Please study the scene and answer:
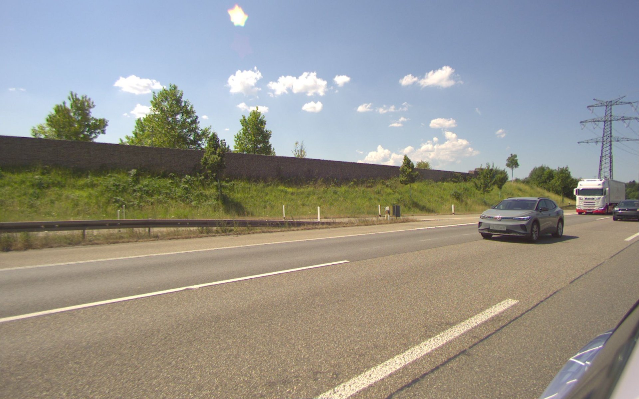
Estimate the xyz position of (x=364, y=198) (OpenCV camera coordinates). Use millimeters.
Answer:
(5314, 320, 35521)

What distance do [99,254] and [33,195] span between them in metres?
17.9

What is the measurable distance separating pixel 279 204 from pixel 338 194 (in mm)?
7719

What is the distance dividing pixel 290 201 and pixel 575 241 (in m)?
22.1

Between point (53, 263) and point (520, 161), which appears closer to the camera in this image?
point (53, 263)

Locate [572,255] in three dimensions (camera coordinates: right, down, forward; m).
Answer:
(6.82, 1.53, 8.74)

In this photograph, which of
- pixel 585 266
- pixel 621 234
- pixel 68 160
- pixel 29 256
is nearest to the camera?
pixel 585 266

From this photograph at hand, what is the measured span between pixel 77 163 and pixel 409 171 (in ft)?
103

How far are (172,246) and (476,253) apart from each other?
29.1 ft

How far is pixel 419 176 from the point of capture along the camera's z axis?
46126mm

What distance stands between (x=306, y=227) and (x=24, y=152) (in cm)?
2212

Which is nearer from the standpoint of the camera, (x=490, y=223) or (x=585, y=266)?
(x=585, y=266)

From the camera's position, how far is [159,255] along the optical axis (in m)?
8.52

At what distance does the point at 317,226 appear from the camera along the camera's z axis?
16.5 metres

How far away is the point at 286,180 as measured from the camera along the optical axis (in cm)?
3290

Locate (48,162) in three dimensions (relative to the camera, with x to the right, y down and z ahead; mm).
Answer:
(-19530, -2376, 24192)

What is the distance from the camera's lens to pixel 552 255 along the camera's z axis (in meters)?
8.91

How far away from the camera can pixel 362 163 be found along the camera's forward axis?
3988 centimetres

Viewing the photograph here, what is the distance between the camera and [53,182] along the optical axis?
2296cm

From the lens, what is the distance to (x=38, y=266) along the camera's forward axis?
23.1ft

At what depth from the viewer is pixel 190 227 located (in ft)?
44.2

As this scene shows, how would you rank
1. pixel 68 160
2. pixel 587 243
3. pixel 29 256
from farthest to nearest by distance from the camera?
1. pixel 68 160
2. pixel 587 243
3. pixel 29 256

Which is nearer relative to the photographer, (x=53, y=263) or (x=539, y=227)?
(x=53, y=263)
